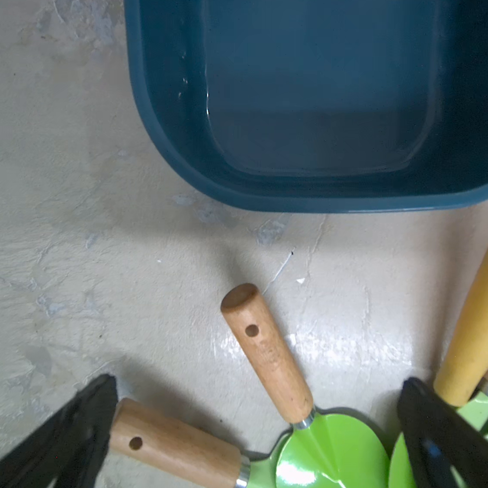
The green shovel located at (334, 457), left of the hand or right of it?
right

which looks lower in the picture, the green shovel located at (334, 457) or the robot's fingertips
the green shovel located at (334, 457)

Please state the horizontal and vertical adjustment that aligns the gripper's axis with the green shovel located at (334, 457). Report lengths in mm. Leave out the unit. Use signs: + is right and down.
[44, 118]

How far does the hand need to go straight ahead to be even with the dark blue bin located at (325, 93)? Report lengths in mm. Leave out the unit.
113

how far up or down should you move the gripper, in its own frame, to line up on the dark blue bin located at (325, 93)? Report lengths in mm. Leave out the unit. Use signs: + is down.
-77

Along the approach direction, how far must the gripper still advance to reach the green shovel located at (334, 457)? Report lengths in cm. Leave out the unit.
4.0

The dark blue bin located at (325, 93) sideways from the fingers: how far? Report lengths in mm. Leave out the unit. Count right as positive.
34

